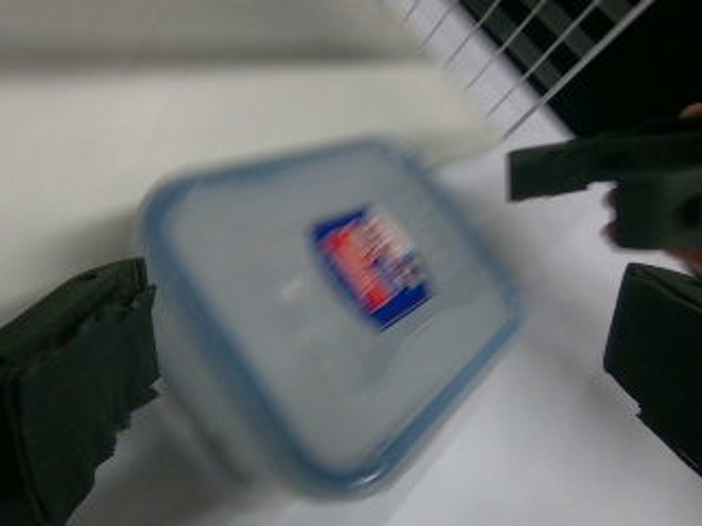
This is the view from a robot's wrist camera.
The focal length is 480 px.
The estimated depth of the surface at x=174, y=172 from the camera is 16.8 cm.
The additional distance from the camera to the surface at x=330, y=119, beyond the surface at x=262, y=382, is 13.6 cm.
As the crow flies, the surface at x=262, y=382 to the surface at x=334, y=239 is 5.0 cm.
The distance between the lens and the surface at x=73, y=233 is 13.6 cm.
The surface at x=334, y=239 sits 13.9 cm from the camera.
Between the surface at x=648, y=454 and the surface at x=628, y=312, the more distant from the lens is the surface at x=648, y=454.
